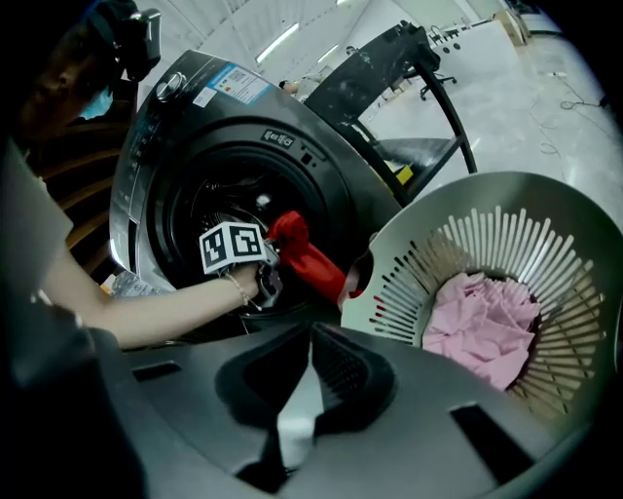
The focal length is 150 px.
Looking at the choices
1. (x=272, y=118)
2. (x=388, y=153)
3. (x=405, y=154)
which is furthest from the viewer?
(x=388, y=153)

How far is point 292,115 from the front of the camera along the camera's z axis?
8.29 inches

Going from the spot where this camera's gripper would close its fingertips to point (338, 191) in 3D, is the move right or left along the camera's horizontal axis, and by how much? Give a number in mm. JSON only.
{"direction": "right", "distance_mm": 59}

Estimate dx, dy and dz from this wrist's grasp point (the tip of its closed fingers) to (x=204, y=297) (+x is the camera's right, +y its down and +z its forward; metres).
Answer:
(-0.158, 0.019, 0.079)

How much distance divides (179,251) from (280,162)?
303 mm

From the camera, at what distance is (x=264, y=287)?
0.858ft

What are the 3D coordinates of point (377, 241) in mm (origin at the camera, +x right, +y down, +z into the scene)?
(101, -14, 225)

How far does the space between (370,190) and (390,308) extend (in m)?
0.266

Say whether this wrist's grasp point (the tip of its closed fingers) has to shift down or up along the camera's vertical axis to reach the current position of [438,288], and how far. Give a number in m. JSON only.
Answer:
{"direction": "down", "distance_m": 0.051}

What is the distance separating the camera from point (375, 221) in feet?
1.187

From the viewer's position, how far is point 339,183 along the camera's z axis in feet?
0.971

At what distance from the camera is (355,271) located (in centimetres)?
28.8

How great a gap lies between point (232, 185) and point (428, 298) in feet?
2.804

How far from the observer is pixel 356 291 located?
24.9cm

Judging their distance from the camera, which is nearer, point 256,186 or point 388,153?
point 256,186

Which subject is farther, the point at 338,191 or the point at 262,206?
the point at 262,206

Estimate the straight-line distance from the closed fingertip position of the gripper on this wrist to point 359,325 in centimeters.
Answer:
15.4

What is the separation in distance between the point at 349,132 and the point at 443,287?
0.511 m

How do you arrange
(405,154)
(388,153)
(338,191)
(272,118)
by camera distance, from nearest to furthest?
(272,118)
(338,191)
(405,154)
(388,153)

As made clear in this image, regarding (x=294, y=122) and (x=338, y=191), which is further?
(x=338, y=191)

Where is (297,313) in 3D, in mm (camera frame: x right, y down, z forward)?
(-52, 197, 432)

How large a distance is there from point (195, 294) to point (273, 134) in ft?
0.987

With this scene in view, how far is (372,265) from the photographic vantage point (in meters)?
0.246

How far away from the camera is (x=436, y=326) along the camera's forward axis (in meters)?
0.262

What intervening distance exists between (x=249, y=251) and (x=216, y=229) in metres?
0.065

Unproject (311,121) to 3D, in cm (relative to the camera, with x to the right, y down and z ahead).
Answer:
(-0.4, -24.5, 22.6)

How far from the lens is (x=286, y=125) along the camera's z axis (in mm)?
215
